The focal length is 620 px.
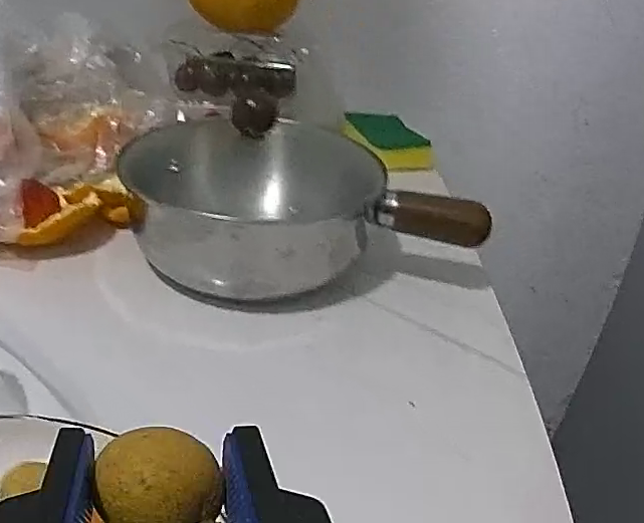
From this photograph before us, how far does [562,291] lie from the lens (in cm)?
73.0

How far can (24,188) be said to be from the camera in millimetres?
364

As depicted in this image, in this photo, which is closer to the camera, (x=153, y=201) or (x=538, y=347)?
(x=153, y=201)

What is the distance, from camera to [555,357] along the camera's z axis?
78.1 cm

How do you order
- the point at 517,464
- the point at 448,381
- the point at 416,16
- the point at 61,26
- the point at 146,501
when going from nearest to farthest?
the point at 146,501 < the point at 517,464 < the point at 448,381 < the point at 61,26 < the point at 416,16

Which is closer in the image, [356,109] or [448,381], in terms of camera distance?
[448,381]

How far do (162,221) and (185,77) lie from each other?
0.217 m

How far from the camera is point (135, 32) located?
0.571m

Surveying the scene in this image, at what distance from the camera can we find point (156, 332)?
0.321m

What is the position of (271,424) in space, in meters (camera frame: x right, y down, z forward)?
(-0.021, 0.074, 0.277)

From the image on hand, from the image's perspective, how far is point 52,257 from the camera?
14.64 inches

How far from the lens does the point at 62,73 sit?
0.425 metres

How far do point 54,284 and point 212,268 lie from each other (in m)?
0.101

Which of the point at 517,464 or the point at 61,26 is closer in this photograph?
the point at 517,464

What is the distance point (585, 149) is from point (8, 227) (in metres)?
0.582

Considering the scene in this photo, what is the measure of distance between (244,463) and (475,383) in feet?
0.782

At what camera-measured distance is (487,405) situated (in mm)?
307

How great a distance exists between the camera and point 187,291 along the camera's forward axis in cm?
35.9

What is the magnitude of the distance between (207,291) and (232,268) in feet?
0.086

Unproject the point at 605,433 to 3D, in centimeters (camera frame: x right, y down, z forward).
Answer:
(25.7, 14.2, 49.0)

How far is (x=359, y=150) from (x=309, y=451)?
199 mm

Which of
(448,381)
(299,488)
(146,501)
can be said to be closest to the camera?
(146,501)

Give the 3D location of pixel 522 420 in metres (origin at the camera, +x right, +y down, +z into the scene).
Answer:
(0.106, 0.078, 0.299)
